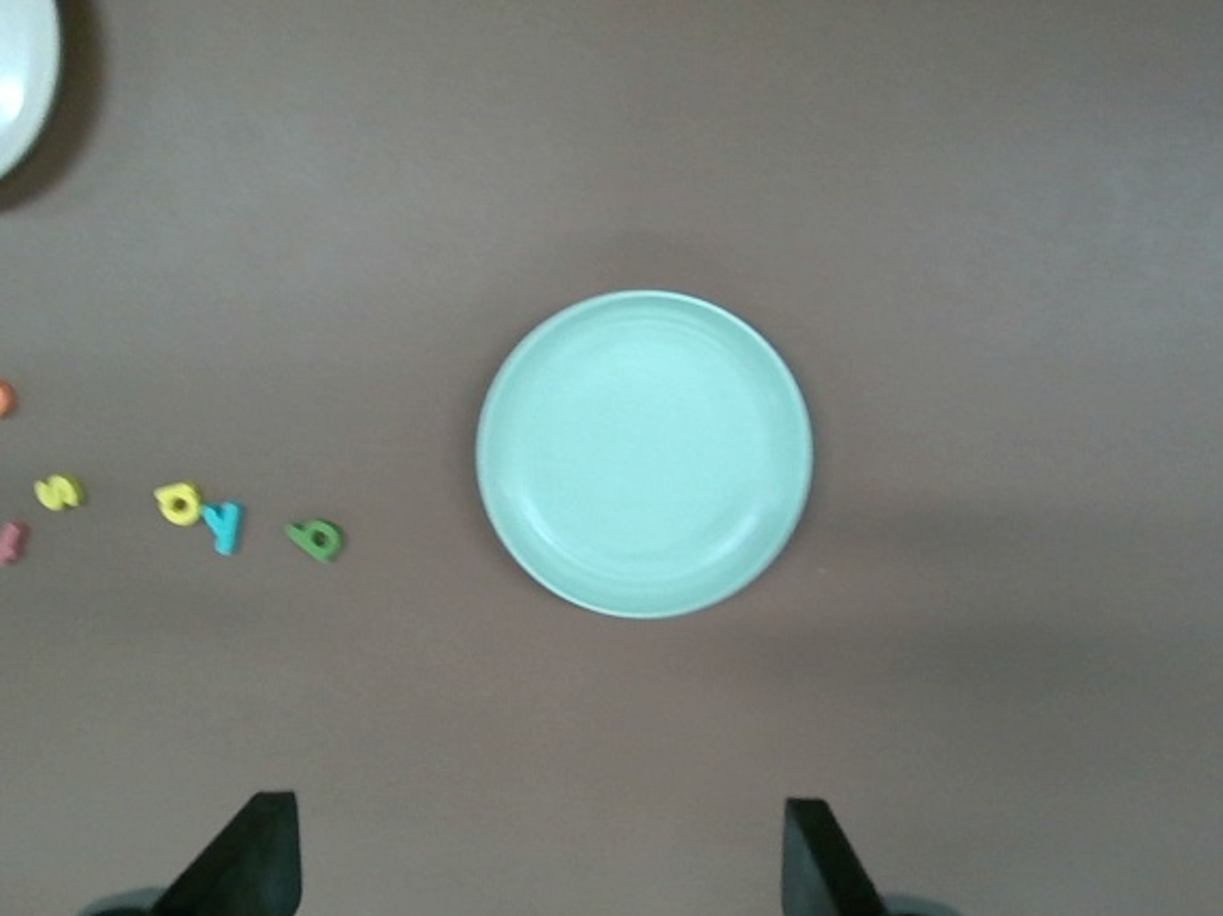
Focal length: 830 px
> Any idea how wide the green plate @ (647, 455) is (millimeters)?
Probably around 201 millimeters.
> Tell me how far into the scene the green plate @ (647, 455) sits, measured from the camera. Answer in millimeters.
Close to 515 millimeters.
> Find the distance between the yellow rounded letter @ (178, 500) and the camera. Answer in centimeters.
Estimated at 53.5 centimeters.
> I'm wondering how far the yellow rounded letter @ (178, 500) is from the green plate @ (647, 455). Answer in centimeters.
They're about 30.6 centimeters apart.
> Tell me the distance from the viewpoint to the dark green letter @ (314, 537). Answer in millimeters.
Close to 539 millimeters.
